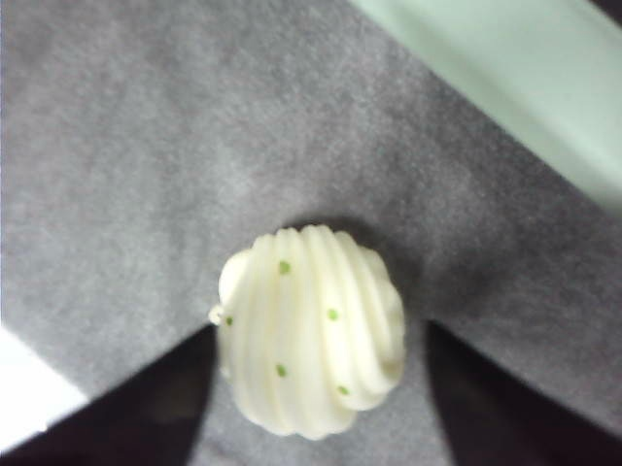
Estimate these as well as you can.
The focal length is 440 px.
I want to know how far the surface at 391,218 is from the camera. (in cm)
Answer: 12.8cm
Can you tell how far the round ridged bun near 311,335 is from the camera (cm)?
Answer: 10.3cm
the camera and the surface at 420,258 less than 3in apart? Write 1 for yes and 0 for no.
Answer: 0
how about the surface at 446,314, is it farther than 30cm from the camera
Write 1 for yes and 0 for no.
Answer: 0
